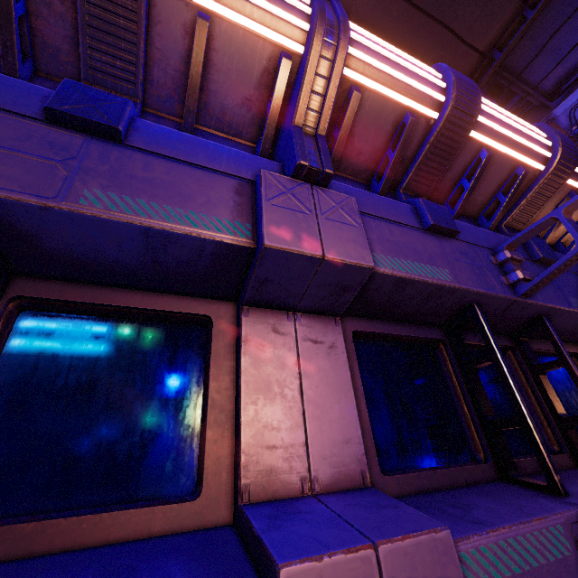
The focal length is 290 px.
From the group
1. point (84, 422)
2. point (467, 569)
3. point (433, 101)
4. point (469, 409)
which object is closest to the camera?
point (467, 569)

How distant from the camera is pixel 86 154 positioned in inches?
70.9

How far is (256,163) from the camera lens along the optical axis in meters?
2.42

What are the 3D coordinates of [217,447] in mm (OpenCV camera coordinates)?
(-433, 956, 1743)

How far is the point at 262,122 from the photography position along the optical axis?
2.70 metres

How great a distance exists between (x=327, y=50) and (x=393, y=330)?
8.25 feet

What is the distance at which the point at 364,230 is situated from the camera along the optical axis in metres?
2.33

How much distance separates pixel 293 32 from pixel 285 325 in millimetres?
2382

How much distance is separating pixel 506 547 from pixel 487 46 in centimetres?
807

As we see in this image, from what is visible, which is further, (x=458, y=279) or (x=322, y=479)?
(x=458, y=279)

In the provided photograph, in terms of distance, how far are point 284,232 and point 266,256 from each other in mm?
209

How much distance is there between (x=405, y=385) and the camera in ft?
9.09

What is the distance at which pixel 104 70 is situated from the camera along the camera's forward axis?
2.20 m

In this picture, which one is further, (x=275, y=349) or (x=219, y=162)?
(x=219, y=162)

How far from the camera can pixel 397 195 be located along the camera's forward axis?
11.2ft

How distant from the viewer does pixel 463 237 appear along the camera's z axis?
127 inches

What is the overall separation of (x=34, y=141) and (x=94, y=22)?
1.05 m

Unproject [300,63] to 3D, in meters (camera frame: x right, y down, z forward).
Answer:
(0.10, -1.92, 2.46)

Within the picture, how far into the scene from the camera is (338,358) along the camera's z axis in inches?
89.2

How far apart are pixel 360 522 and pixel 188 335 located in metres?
1.57

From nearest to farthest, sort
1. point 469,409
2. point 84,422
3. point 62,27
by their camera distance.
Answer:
point 84,422 → point 62,27 → point 469,409

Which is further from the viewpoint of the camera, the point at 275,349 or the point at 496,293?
the point at 496,293

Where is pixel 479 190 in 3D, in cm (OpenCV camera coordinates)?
(243, -127, 370)
